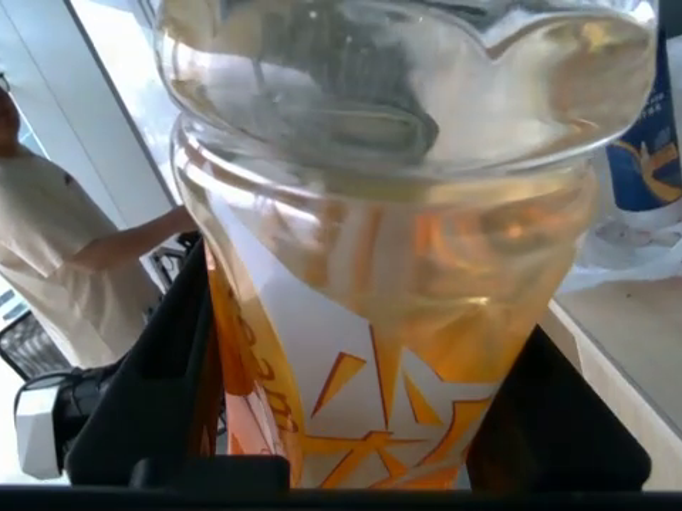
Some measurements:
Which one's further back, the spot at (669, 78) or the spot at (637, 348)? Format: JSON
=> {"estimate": "spot at (669, 78)"}
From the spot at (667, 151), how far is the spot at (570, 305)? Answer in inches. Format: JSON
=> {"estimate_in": 7.4}
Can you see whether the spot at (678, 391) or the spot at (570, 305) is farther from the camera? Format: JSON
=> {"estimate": "spot at (570, 305)"}
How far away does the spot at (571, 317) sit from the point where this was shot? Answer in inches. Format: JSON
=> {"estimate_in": 19.0}
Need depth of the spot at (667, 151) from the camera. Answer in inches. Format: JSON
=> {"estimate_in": 19.8}
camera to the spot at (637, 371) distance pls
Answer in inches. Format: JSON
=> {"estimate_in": 15.5}
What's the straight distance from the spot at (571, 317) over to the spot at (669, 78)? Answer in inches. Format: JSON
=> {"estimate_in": 10.8}
